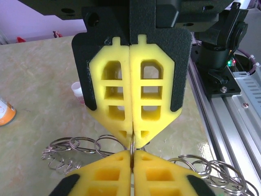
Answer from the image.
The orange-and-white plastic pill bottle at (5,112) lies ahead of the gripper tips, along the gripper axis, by 222 millimetres.
